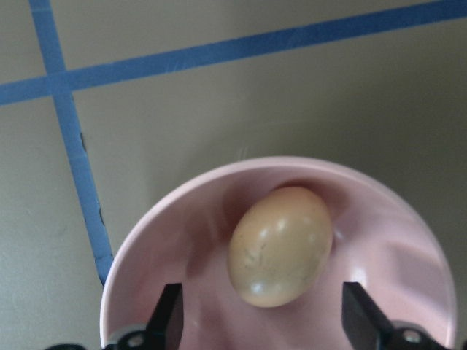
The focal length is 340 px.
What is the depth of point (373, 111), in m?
0.17
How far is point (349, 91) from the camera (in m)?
0.17
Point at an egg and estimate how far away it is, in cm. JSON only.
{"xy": [281, 246], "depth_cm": 14.6}
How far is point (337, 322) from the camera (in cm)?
17.2
